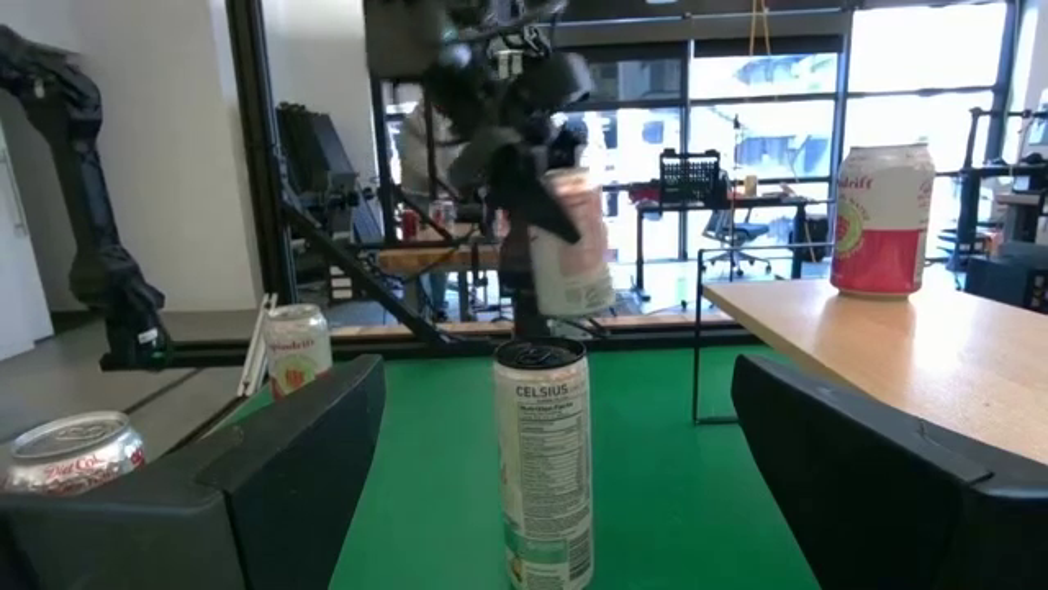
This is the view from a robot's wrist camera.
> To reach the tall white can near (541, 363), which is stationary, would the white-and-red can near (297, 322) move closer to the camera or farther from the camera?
closer
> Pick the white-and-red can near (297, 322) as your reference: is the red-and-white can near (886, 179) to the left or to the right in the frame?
right
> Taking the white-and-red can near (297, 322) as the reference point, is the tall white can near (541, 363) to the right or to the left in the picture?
right
